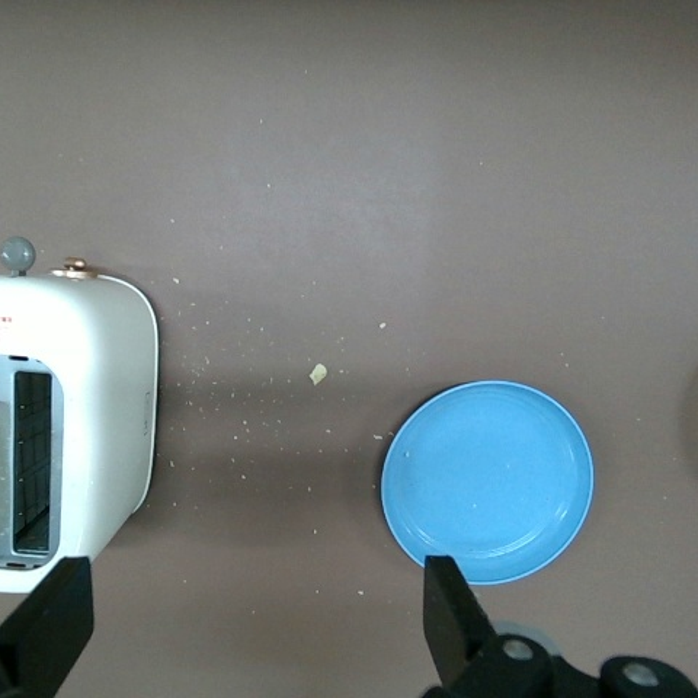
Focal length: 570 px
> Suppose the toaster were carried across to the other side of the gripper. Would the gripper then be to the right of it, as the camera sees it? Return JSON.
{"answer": "no"}
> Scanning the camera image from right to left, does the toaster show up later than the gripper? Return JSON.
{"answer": "yes"}
